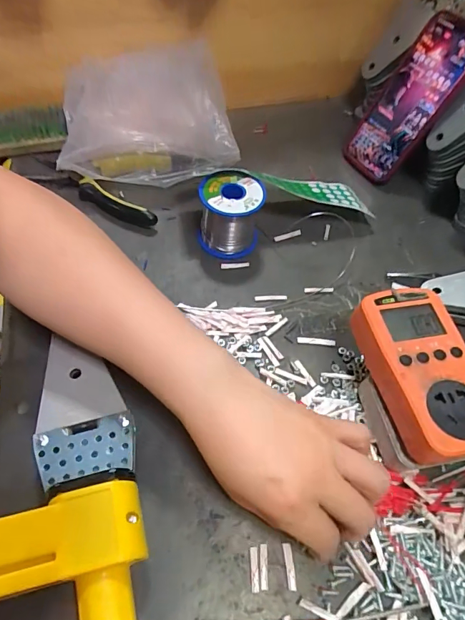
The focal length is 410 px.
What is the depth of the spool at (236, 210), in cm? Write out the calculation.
Edges: (231, 170), (231, 259)
True size ≈ 9.4 cm
Size in the image = 259 - 170 = 89 px
Distance from the camera = focal length × true size / size in the image = 410 × 9.4 / 89 = 43.3 cm
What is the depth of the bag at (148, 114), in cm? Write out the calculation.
Edges: (57, 158), (240, 158)
True size ≈ 21.6 cm
Size in the image = 240 - 57 = 183 px
Distance from the camera = focal length × true size / size in the image = 410 × 21.6 / 183 = 48.4 cm
